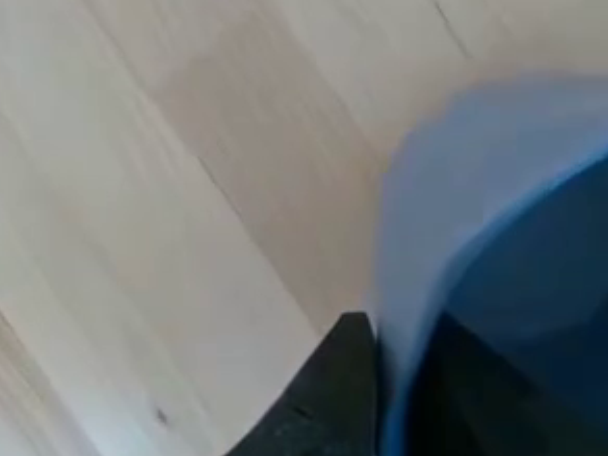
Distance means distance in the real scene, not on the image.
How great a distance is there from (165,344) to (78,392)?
4.0cm

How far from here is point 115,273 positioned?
222 millimetres

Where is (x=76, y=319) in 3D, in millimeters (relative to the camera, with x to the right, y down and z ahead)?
(-77, 31, 229)

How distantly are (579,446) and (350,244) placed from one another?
0.450 feet

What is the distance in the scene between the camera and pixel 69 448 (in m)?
0.240

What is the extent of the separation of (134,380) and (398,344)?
0.534 ft

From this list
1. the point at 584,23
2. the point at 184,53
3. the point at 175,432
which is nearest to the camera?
the point at 584,23

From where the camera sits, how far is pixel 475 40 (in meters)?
0.180

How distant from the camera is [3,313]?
236mm

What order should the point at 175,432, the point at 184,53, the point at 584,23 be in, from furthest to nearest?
1. the point at 175,432
2. the point at 184,53
3. the point at 584,23

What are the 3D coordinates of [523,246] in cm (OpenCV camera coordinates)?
(6.0, 0.5, 18.4)

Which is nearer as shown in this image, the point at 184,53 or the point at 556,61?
the point at 556,61

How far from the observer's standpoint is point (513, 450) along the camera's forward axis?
0.063 metres

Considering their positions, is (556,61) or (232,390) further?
(232,390)

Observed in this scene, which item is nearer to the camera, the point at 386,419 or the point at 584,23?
the point at 386,419

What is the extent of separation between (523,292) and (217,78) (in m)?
0.107

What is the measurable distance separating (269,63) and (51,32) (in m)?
0.072

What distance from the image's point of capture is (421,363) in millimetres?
85

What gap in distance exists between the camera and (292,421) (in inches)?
2.71

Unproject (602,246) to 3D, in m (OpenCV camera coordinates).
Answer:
(0.080, 0.005, 0.179)

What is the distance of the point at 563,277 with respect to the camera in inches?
7.19

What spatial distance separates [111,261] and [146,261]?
0.041ft

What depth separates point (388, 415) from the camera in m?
0.084
